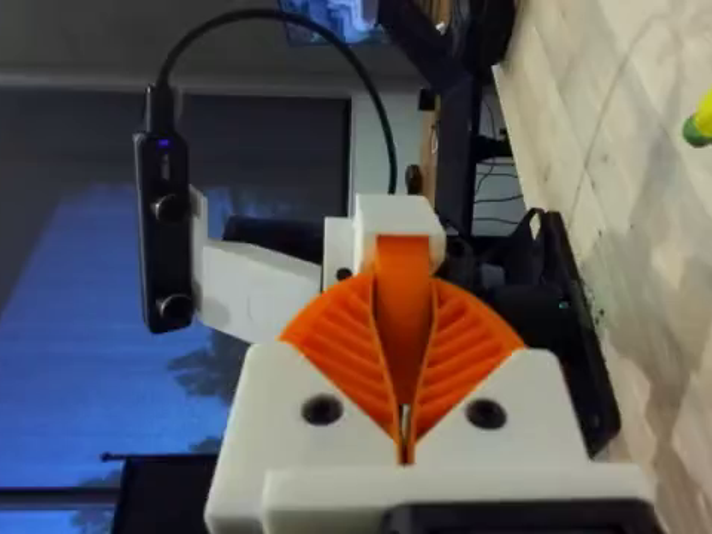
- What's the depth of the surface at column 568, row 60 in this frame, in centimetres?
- about 46.0cm
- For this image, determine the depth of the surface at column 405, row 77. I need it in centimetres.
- about 306.5cm
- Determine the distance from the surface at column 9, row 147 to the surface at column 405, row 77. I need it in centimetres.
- about 208.7cm
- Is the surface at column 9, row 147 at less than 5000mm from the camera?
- yes
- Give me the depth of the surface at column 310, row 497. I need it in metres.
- about 0.099m
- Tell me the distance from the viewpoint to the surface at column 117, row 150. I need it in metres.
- about 2.830m
